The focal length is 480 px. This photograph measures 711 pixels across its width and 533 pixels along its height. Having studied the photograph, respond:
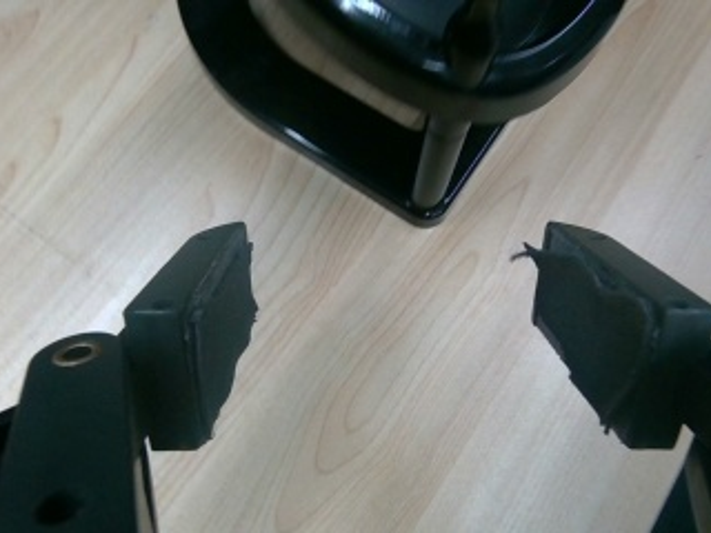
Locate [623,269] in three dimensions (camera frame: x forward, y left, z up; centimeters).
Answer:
(8.3, -4.6, -0.1)

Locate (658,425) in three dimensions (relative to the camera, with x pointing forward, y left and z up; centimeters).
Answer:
(7.7, -4.9, -2.6)

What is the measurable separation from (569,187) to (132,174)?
9.06 inches

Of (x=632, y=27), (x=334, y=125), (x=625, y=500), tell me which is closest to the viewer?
(x=625, y=500)

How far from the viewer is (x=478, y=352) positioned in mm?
228

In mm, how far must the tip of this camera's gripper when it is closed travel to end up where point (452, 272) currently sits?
132

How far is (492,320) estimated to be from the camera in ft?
0.76

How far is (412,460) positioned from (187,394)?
0.535ft

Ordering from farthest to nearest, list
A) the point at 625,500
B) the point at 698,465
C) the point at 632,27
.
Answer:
the point at 632,27 → the point at 625,500 → the point at 698,465

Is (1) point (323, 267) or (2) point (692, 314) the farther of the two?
(1) point (323, 267)

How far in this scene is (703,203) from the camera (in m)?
0.25

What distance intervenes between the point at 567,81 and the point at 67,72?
265 mm

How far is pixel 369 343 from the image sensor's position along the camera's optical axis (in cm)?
23.0

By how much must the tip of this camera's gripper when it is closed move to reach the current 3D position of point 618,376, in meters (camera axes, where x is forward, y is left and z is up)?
(-0.032, -0.033, -0.016)

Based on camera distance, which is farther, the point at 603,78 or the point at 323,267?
the point at 603,78

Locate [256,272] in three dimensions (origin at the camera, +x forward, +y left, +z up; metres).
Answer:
(0.240, 0.049, -0.003)

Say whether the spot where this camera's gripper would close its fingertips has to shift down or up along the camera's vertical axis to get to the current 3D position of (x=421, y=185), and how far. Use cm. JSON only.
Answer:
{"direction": "up", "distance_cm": 3.8}

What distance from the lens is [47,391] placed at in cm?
6.5

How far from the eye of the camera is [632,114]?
0.856 feet

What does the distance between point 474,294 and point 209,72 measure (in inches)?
7.28

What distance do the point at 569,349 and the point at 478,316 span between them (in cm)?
13.9

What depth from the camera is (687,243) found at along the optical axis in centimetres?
24.0

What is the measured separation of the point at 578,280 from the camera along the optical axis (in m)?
0.09

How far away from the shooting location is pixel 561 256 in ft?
0.32

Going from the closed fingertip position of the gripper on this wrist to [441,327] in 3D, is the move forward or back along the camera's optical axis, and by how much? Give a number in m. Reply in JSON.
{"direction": "forward", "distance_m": 0.120}

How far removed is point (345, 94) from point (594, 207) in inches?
5.61
